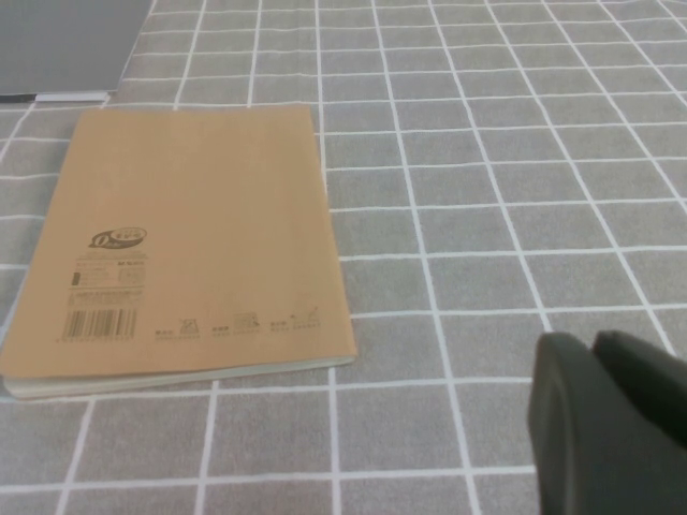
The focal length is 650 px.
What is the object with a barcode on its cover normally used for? It is a notebook, normally used for writing notes.
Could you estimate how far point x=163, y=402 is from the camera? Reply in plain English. About 275 mm from the camera.
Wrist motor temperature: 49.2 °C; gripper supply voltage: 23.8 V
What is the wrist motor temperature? The wrist motor temperature is 49.2 °C.
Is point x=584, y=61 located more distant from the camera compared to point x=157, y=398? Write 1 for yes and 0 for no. 1
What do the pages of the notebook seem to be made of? They seem to be made of paper.
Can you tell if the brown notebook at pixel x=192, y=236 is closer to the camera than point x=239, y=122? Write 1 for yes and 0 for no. 1
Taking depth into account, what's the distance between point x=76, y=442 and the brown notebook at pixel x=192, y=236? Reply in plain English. Close to 122 mm.
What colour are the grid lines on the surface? The grid lines are white.
